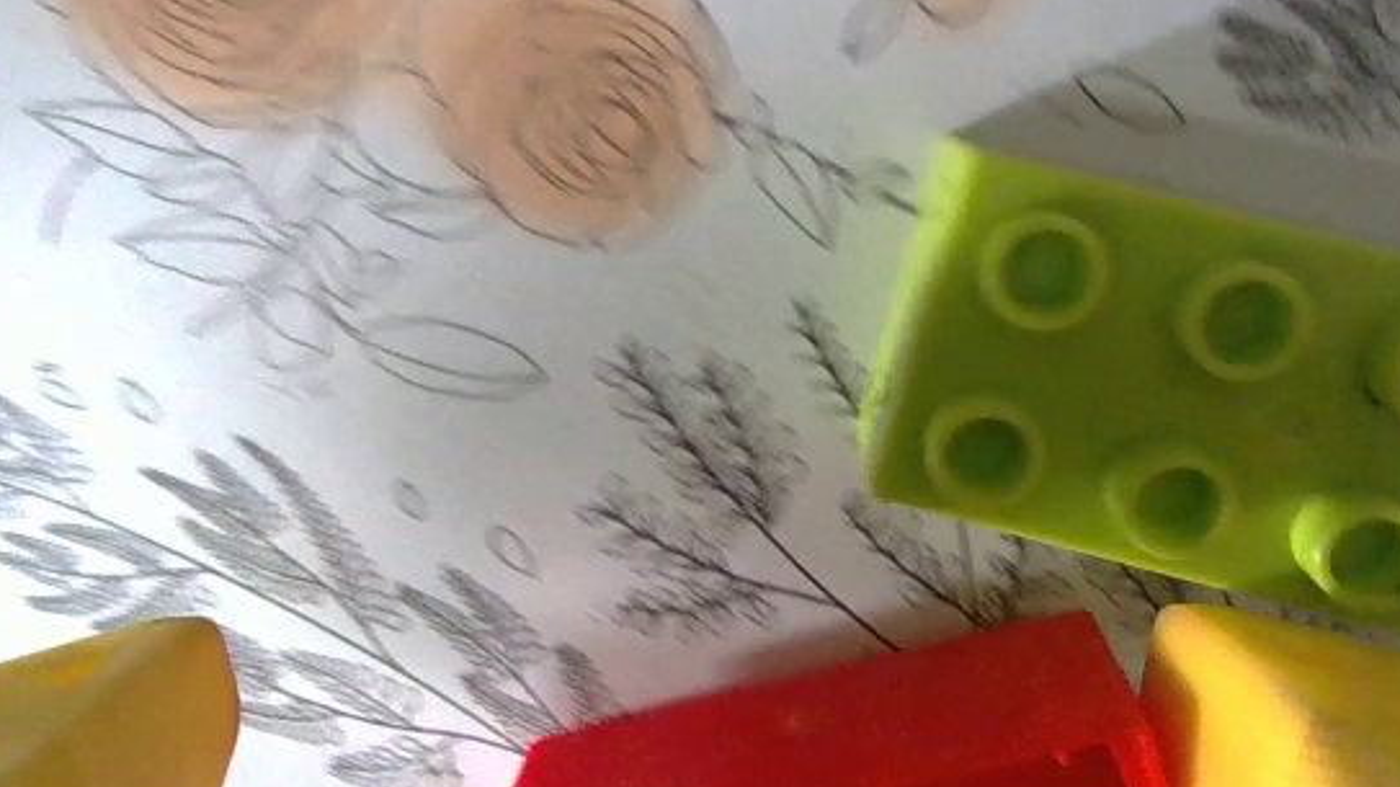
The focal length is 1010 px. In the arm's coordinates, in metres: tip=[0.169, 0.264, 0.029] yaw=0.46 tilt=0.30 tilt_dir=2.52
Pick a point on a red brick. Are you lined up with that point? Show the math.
Red brick: pixel (839, 775)
Where the gripper would land: (712, 568)
Offset right in the image ≈ 0.014 m
Offset up in the image ≈ -0.012 m
Image right, in the arm's axes = (cos(yaw), sin(yaw)) = (cos(0.46), sin(0.46)) = (0.896, 0.444)
Image up, in the arm's axes = (-sin(yaw), cos(yaw)) = (-0.444, 0.896)
Move = offset right × image right + offset up × image up = 0.014 × (0.896, 0.444) + (-0.012) × (-0.444, 0.896) = (0.018, -0.005) m
New position = tip + move = (0.169, 0.264) + (0.018, -0.005) = (0.187, 0.259) m
Length of the move = √(0.018² + (-0.005)²) = 0.019 m
Lined up (within 0.02 m)? 0.019 < 0.02, so yes
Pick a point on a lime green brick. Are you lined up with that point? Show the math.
Lime green brick: pixel (1187, 398)
Where the gripper would land: (712, 568)
Offset right in the image ≈ 0.044 m
Offset up in the image ≈ 0.025 m
Image right, in the arm's axes = (cos(yaw), sin(yaw)) = (cos(0.46), sin(0.46)) = (0.896, 0.444)
Image up, in the arm's axes = (-sin(yaw), cos(yaw)) = (-0.444, 0.896)
Move = offset right × image right + offset up × image up = 0.044 × (0.896, 0.444) + 0.025 × (-0.444, 0.896) = (0.028, 0.042) m
New position = tip + move = (0.169, 0.264) + (0.028, 0.042) = (0.197, 0.306) m
Length of the move = √(0.028² + 0.042²) = 0.050 m
Lined up (within 0.02 m)? 0.050 ≥ 0.02, so no
